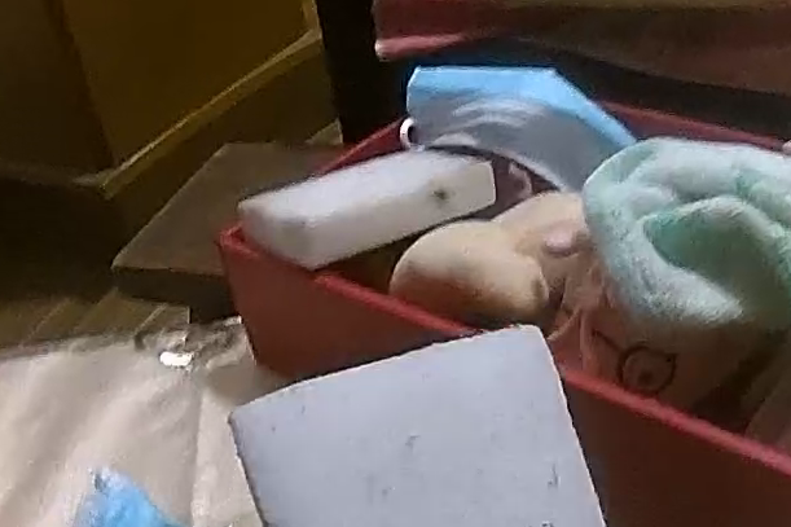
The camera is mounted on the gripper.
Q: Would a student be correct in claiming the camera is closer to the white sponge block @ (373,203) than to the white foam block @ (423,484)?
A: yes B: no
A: B
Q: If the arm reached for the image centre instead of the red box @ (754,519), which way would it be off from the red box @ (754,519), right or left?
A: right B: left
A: B
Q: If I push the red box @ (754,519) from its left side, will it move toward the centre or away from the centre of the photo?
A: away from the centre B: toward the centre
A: A
